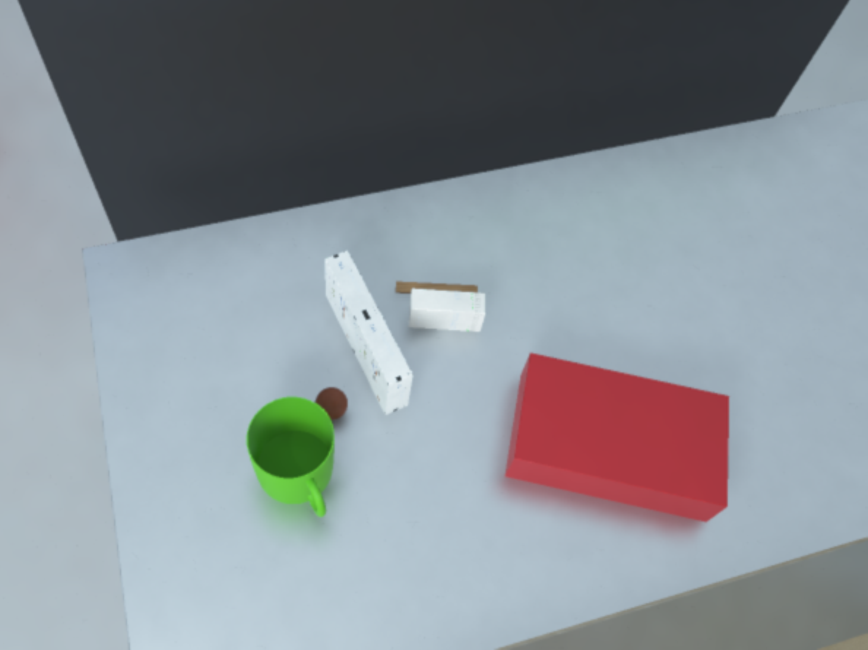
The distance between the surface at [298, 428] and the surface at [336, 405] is 6 cm.
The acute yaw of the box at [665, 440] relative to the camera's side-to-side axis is 11°.
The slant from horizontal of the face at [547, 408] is 0°.
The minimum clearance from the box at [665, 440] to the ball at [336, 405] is 20 cm.
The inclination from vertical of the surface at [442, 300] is 90°.
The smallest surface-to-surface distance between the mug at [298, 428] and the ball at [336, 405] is 2 cm.
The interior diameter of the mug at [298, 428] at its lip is 9 cm.
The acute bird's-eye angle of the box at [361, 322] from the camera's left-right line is 63°.
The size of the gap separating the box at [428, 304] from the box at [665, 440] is 8 cm.
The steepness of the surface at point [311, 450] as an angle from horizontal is 0°.
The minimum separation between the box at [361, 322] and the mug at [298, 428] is 8 cm.
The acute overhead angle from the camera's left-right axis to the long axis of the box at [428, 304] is 1°.
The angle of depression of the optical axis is 61°.
